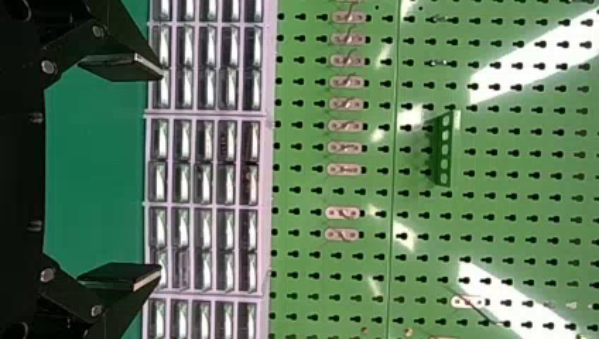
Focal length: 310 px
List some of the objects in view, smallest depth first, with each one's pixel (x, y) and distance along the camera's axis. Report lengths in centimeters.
- silver metal part: [229, 76]; 53.9 cm
- silver metal part: [161, 36]; 54.3 cm
- silver metal part: [228, 130]; 54.7 cm
- silver metal part: [185, 45]; 54.7 cm
- silver metal part: [250, 140]; 54.9 cm
- silver metal part: [204, 171]; 54.9 cm
- silver metal part: [182, 129]; 55.0 cm
- silver metal part: [205, 129]; 55.1 cm
- silver metal part: [158, 127]; 55.1 cm
- silver metal part: [181, 185]; 55.3 cm
- silver metal part: [157, 216]; 55.4 cm
- green pegboard: [437, 177]; 67.2 cm
- silver metal part: [339, 61]; 69.4 cm
- silver metal part: [335, 147]; 69.6 cm
- silver metal part: [348, 126]; 69.6 cm
- silver metal part: [336, 103]; 69.6 cm
- silver metal part: [346, 170]; 69.7 cm
- silver metal part: [332, 212]; 69.9 cm
- silver metal part: [332, 235]; 70.0 cm

